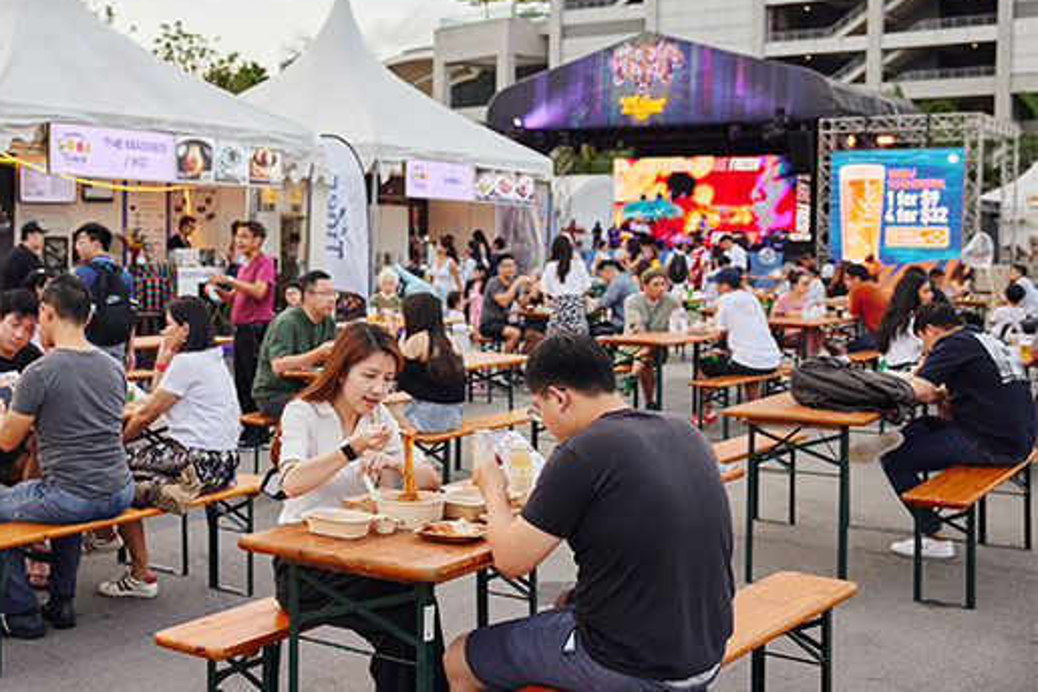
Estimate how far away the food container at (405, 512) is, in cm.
373.8
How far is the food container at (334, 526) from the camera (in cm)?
363.5
